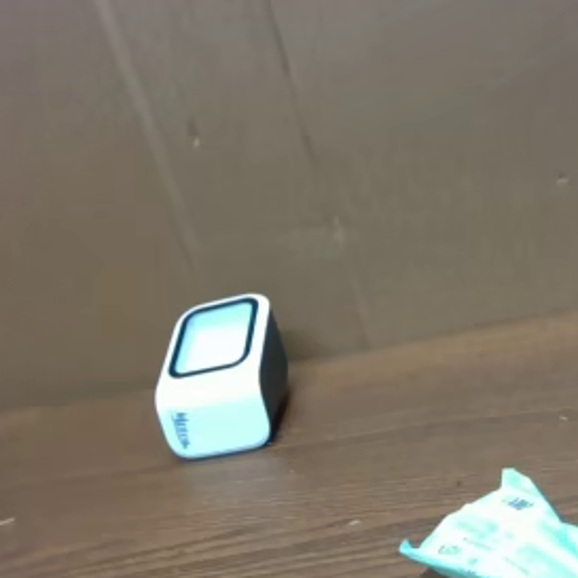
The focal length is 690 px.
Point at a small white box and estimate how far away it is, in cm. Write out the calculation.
Location: (223, 373)
Edge pixels: (157, 390), (286, 364)
Apparent size = √((286 - 157)² + (390 - 364)²) = 132 px
Actual size ≈ 10.8 cm
Distance from the camera = focal length × actual size / apparent size = 690 × 10.8 / 132 = 56.5 cm
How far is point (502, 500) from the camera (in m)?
0.354
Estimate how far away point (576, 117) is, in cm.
52.6
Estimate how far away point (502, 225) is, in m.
0.579
